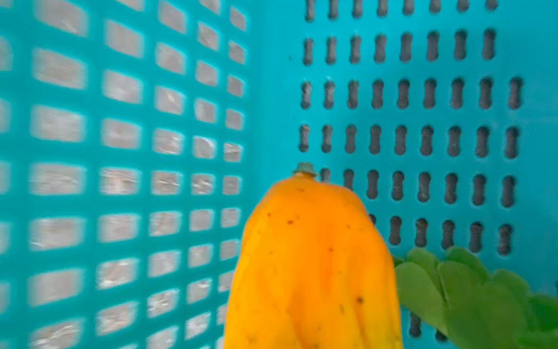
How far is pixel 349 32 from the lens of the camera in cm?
13.1

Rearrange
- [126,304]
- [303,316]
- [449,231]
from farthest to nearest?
[449,231] > [126,304] > [303,316]

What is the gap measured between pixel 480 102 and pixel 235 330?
105 mm

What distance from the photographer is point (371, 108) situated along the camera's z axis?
0.126 meters

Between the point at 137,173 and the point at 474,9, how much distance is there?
0.382ft

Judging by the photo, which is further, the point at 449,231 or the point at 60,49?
the point at 449,231

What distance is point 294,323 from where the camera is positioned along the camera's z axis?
0.211 ft

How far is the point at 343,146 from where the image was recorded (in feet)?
0.425

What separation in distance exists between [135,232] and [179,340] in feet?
0.118

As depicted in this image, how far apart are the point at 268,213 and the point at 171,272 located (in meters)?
0.045

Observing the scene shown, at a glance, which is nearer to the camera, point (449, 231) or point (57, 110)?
point (57, 110)

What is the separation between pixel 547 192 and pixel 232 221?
106 mm

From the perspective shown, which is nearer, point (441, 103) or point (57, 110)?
point (57, 110)

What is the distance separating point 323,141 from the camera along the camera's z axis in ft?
0.436

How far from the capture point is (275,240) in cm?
7.1

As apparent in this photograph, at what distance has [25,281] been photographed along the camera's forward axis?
0.074 meters

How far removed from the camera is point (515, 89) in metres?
0.112

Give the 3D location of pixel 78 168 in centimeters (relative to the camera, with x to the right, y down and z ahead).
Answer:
(-4.3, -0.1, 8.2)

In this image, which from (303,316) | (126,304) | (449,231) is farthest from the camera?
(449,231)

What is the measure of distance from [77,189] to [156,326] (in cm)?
4.2

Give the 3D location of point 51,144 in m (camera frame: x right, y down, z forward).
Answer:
(-0.046, -0.005, 0.078)

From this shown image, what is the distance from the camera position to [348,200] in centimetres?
7.7

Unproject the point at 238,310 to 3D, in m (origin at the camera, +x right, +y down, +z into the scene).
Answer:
(-0.008, 0.025, 0.069)
